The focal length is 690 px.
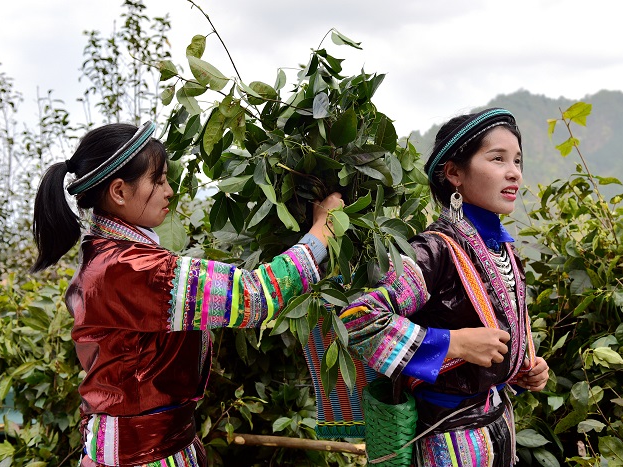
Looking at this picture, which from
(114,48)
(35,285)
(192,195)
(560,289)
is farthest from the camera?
(114,48)

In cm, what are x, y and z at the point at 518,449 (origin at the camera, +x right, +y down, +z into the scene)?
(66, 69, 218)

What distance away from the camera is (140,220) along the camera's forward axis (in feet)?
5.27

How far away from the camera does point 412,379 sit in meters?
1.54

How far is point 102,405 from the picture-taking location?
1.54m

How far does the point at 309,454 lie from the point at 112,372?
1164 mm

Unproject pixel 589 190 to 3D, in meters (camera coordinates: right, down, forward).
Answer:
(0.98, -0.15, 2.41)

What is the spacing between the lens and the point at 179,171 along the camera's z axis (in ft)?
5.69

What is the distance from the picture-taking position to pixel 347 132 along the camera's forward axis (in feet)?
4.71

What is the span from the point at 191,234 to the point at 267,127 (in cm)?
120

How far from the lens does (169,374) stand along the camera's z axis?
5.17 feet

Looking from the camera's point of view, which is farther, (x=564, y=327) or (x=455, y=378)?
(x=564, y=327)

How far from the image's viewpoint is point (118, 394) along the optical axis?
1532 millimetres

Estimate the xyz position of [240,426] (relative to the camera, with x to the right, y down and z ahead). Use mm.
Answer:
(-267, 725, 2591)

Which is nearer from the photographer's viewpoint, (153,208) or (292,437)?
(153,208)

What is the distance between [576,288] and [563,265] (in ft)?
0.31

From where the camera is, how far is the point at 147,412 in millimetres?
1561

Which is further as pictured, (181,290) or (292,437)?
(292,437)

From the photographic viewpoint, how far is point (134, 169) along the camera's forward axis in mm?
1563

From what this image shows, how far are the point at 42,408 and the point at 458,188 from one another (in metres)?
1.90

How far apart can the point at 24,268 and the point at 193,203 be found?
167 cm

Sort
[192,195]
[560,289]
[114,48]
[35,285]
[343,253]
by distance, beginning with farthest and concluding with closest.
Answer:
[114,48]
[35,285]
[560,289]
[192,195]
[343,253]

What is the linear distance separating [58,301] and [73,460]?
62 cm
